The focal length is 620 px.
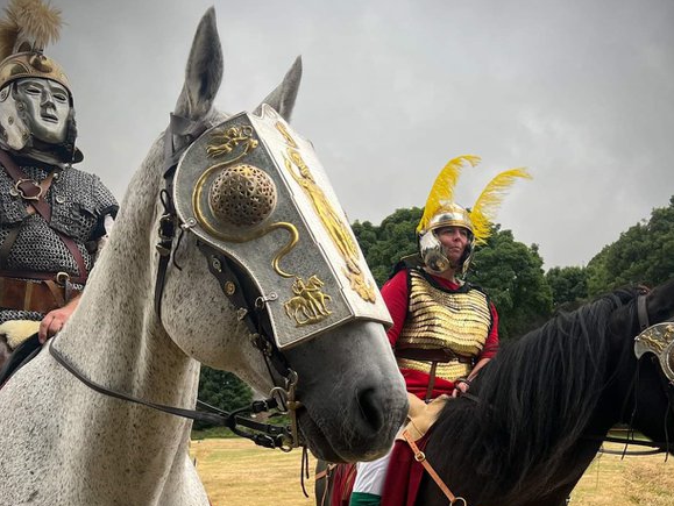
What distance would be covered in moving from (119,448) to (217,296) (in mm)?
707

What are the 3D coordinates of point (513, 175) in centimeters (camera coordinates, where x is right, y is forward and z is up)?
(163, 567, 72)

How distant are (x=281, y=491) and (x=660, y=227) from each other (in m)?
28.5

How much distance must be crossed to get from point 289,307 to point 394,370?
33 centimetres

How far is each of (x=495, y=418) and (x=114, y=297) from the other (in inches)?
103

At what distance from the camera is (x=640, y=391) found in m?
3.61

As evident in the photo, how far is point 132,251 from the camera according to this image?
210cm

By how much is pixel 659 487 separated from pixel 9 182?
1187cm

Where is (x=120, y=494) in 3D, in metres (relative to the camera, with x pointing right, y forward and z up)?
(-0.73, 2.11, -0.81)

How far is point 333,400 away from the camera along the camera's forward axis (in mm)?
1531

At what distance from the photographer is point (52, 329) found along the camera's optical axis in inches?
108

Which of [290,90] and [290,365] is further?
[290,90]

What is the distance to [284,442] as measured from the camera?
181 centimetres

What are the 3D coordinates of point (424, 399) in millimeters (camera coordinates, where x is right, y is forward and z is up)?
(648, 4564, -1088)

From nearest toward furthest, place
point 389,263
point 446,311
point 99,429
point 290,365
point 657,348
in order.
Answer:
point 290,365 → point 99,429 → point 657,348 → point 446,311 → point 389,263

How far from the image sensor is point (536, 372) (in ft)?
12.5

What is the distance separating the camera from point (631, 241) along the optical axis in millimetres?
32022

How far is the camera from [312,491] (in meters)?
12.5

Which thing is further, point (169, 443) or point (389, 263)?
point (389, 263)

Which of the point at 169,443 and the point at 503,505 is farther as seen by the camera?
the point at 503,505

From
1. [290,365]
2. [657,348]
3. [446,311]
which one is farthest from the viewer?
[446,311]

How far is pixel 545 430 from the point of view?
3.63 m

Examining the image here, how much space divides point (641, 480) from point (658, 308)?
9.65m
